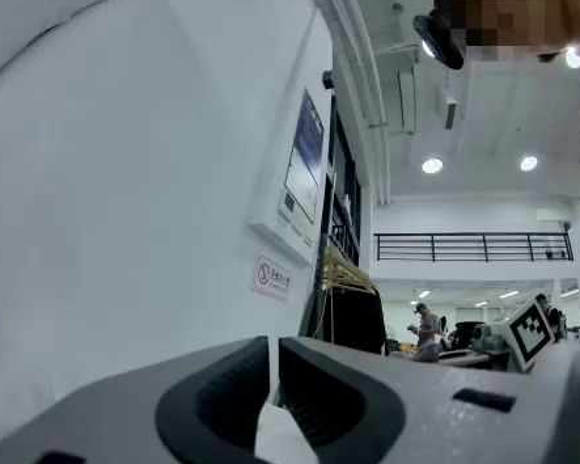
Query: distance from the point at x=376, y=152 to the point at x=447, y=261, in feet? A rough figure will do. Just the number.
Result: 13
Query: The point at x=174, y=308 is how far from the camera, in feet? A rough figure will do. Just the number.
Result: 1
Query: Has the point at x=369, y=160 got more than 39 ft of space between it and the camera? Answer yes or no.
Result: no
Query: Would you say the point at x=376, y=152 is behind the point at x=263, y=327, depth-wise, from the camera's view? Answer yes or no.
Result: yes
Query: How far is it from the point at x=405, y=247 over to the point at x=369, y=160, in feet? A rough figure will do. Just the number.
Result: 9
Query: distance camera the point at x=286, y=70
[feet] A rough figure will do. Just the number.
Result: 3
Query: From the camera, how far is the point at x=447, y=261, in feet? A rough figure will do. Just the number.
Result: 17
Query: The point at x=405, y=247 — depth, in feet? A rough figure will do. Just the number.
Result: 19
